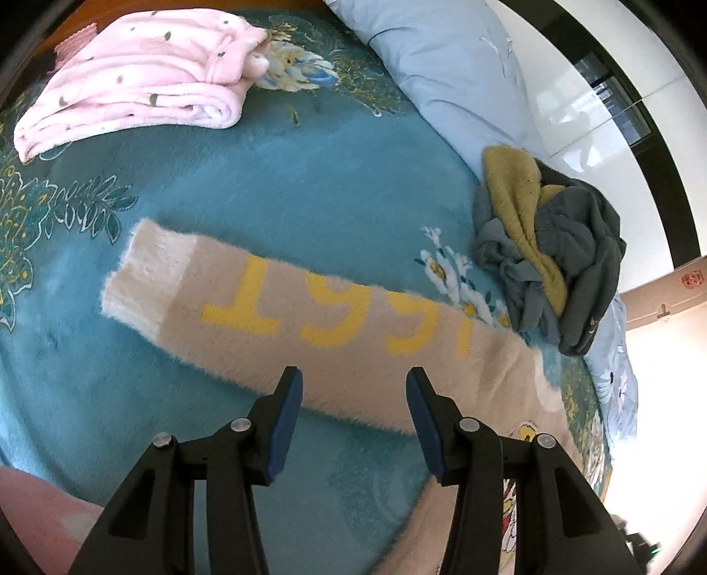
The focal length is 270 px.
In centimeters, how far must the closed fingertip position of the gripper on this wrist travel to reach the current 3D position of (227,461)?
7.9

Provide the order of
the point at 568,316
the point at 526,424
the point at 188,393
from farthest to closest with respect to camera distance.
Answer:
1. the point at 568,316
2. the point at 526,424
3. the point at 188,393

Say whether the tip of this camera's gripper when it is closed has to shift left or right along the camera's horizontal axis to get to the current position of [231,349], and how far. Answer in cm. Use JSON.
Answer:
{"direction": "left", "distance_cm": 8.0}

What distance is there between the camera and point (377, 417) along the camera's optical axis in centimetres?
19.6

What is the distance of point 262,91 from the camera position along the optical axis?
0.754 feet

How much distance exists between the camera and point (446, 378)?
23.4 cm

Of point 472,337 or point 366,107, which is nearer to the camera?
point 472,337

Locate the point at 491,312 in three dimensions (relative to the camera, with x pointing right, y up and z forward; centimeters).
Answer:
(17.4, -0.9, 30.1)

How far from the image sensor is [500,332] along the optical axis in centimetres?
29.6

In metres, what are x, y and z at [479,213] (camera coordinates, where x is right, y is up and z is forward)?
(0.195, 0.137, 0.357)

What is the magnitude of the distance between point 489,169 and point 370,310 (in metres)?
0.35

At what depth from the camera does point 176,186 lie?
162 mm

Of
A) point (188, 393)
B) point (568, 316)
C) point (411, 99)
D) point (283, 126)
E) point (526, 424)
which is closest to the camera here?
point (188, 393)

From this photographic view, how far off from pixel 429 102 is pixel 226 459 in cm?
55.9

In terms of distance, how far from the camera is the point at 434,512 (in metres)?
0.20

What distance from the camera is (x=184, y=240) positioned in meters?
0.17

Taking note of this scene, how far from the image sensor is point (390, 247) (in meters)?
0.24

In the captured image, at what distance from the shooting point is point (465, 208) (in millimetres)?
346

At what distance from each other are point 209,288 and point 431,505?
27.0cm

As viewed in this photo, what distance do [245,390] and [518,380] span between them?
30.7cm

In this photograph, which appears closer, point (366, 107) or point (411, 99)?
point (366, 107)

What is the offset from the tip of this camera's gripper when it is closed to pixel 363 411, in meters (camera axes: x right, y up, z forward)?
(0.011, -0.045, 0.064)

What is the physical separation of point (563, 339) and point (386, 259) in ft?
1.16

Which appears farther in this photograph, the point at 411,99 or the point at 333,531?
the point at 411,99

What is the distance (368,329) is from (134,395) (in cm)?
18.6

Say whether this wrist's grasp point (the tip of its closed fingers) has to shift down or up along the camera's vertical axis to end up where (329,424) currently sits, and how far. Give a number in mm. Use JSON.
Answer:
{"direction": "down", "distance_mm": 57}

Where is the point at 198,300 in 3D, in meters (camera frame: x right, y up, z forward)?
(-0.104, 0.004, 0.167)
